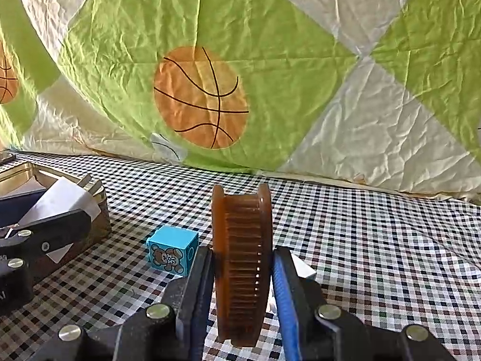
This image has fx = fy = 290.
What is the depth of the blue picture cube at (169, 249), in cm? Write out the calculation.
Physical span ~ 4.2 cm
Endpoints: (163, 270), (177, 227)
Span in the image = sqrt((177 - 163)**2 + (270 - 227)**2) = 45 px
Distance from the camera = focal length * physical span / span in the image = 290 * 4.2 / 45 = 27.1 cm
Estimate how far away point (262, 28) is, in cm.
37.9
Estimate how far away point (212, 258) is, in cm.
10.9
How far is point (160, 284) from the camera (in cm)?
24.1
